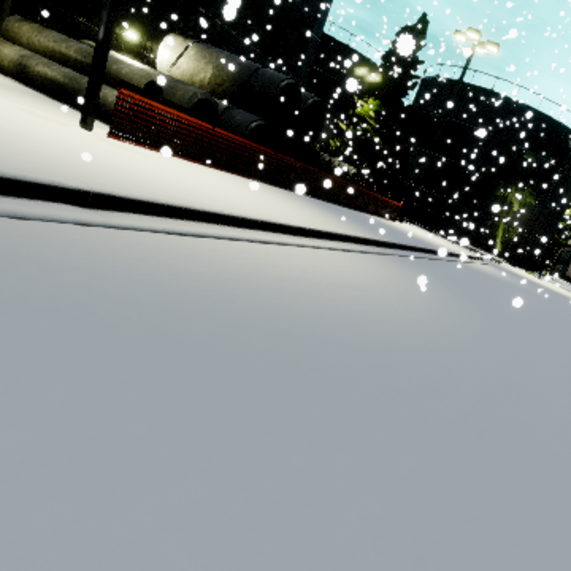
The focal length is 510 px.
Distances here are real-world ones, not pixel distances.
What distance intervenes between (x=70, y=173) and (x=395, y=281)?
588cm

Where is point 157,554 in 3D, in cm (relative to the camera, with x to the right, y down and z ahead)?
(-45, 95, 176)

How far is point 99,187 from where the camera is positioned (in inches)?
241

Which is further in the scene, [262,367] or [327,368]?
[327,368]

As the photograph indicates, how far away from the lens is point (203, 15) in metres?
24.9

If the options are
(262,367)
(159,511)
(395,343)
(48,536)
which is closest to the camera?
(48,536)

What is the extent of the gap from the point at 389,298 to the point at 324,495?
5808 millimetres

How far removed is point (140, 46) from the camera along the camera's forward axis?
23050mm

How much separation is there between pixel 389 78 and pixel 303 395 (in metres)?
50.8

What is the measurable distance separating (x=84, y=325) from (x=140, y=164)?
670cm

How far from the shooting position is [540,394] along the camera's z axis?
225 inches

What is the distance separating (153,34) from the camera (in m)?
23.3

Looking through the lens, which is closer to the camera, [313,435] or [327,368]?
[313,435]

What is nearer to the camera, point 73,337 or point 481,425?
point 73,337

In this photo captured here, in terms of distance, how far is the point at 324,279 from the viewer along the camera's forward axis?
748cm

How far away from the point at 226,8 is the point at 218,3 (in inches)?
771

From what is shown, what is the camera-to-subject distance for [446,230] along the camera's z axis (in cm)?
4573

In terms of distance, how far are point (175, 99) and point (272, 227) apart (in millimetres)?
10468

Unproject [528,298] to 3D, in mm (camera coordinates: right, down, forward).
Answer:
(9525, 505, 18820)

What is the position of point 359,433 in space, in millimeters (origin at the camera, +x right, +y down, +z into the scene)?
(478, 967, 3162)

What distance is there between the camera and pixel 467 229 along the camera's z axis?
148 ft

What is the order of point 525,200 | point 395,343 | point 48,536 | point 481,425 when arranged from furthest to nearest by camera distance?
point 525,200 > point 395,343 > point 481,425 > point 48,536

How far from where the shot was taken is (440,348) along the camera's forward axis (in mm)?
6096
